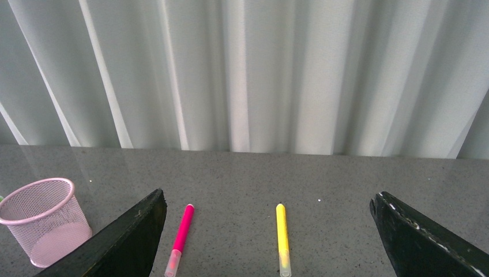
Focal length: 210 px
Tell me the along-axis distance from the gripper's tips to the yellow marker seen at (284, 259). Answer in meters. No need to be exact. Approximately 0.10 meters.
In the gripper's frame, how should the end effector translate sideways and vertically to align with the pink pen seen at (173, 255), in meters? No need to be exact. To center the pink pen seen at (173, 255) on the tool axis, the gripper moves 0.12 meters to the left and 0.23 meters down.
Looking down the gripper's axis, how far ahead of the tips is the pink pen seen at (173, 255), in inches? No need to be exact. Roughly 4 inches.
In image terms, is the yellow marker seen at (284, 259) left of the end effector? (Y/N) N
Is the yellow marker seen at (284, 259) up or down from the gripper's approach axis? For pointing at the yellow marker seen at (284, 259), the required vertical shift in the tool frame is down.
